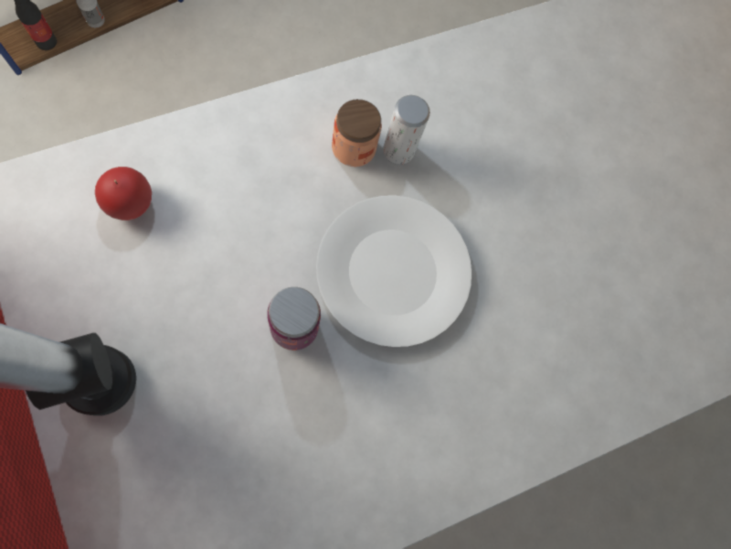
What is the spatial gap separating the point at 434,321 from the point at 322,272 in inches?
7.38

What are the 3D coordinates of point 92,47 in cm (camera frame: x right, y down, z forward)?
(-82.0, -68.3, 186.7)

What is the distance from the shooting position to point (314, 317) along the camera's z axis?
2.717 ft

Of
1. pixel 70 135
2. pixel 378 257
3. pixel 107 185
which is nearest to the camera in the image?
pixel 107 185

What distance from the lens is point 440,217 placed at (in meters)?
0.99

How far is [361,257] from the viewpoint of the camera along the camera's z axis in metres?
0.97

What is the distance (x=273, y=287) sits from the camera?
95.2 cm

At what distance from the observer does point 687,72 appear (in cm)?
113.9

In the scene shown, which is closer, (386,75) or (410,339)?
(410,339)

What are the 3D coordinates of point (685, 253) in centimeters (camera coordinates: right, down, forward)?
(53.7, -3.4, 104.2)

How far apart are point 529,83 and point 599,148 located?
0.550ft

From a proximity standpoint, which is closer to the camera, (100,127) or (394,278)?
(394,278)

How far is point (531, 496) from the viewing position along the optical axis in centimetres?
165.9

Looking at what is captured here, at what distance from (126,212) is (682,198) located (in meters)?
0.91

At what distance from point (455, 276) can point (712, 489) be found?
125.1 centimetres

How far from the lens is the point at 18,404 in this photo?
1094mm

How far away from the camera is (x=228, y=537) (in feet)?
2.80

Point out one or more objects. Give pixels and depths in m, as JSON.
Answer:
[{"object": "plate", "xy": [394, 271], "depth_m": 0.975}, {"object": "jar", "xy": [293, 317], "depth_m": 0.825}, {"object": "can", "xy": [406, 129], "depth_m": 0.912}]
